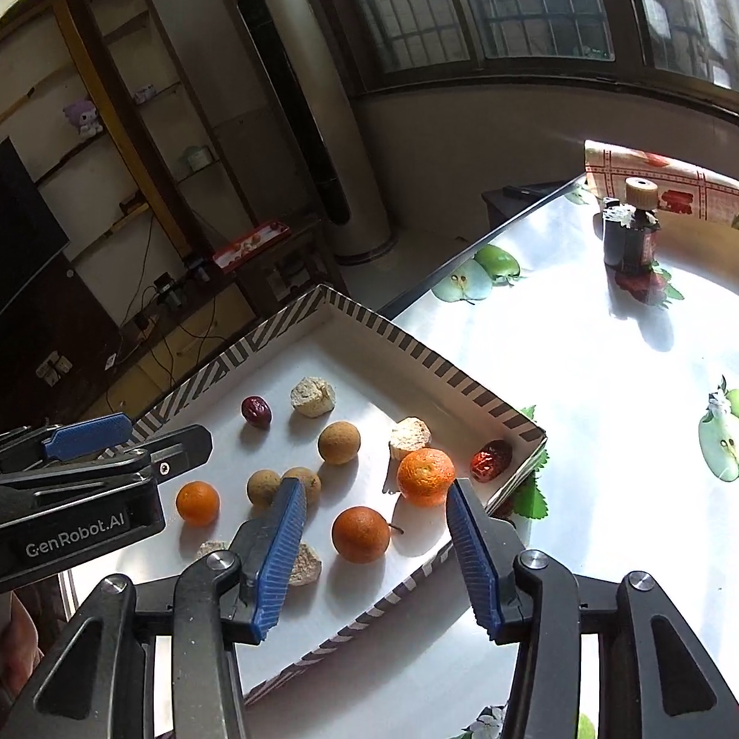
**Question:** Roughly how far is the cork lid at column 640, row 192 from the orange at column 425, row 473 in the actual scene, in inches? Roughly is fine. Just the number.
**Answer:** 12

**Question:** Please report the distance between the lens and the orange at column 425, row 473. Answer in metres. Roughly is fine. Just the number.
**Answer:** 0.20

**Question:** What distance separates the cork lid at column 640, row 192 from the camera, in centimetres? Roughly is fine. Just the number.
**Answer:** 23

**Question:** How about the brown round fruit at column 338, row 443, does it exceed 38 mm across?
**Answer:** Nope

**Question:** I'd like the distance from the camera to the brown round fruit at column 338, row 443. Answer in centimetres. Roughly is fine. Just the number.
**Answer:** 23

